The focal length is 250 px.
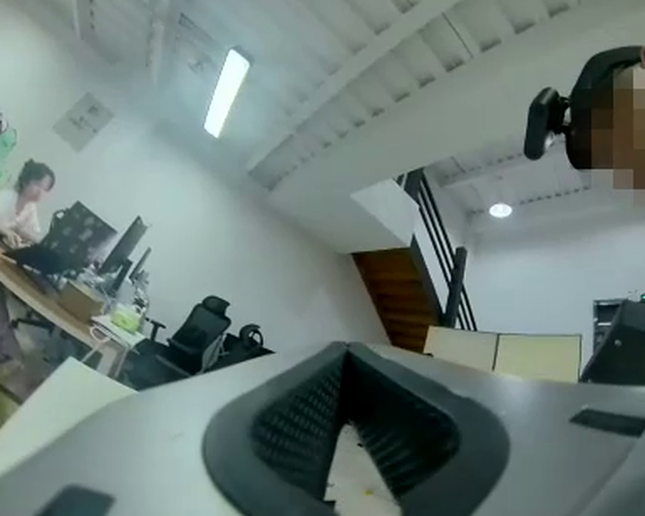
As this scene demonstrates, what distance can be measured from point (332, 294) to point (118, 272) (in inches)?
162.69

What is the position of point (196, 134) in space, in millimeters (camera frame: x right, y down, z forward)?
(-2150, -1981, 3737)

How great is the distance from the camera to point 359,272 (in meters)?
5.892

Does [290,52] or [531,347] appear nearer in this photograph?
[290,52]

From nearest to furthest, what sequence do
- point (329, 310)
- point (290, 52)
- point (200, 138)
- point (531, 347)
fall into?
point (290, 52) → point (531, 347) → point (200, 138) → point (329, 310)

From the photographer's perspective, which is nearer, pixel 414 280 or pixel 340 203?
pixel 340 203

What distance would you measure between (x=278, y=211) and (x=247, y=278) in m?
1.362

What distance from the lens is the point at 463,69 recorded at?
150.8cm

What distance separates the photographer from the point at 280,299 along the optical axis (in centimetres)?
468.4

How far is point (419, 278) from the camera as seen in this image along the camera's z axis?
4517 millimetres

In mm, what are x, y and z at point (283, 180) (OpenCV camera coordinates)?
(-677, -1322, 4202)

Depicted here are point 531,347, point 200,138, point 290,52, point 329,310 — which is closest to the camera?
point 290,52

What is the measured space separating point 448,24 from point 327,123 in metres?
1.798

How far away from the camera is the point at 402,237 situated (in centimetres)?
379.2

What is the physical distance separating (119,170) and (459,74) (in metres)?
4.336

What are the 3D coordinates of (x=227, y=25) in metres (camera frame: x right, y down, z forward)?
(-1.116, -2.445, 1.997)

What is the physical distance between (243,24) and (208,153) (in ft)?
7.669

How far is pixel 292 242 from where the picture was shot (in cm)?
488.2

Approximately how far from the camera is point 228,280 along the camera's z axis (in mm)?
4125

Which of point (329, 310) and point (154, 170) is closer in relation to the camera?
point (154, 170)

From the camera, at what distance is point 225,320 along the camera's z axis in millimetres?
3275

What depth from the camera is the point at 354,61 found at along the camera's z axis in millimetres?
1735

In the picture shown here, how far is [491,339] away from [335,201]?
10.132 ft
